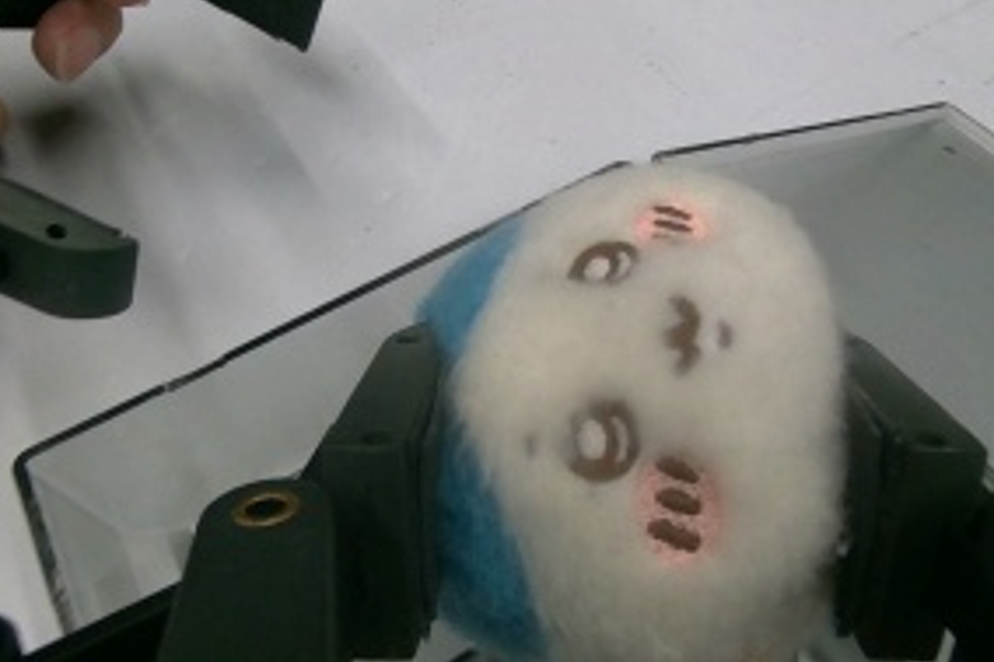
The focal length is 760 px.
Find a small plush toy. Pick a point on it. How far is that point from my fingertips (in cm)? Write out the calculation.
Where the fingertips would meet: pixel (618, 401), depth ≈ 11.2 cm
Small plush toy: pixel (628, 313), depth ≈ 8.5 cm
Ahead = object depth − fingertip depth = 8.5 − 11.2 = -2.7 cm
Right of the fingertips ≈ -0.1 cm
Down from the fingertips ≈ -1.1 cm
Distance = √(ahead² + right² + down²) = √((-2.7)² + (-0.1)² + (-1.1)²) = 2.9 cm
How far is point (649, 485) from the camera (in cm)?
7.9
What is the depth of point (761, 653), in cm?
7.7
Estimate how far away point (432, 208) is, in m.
0.207
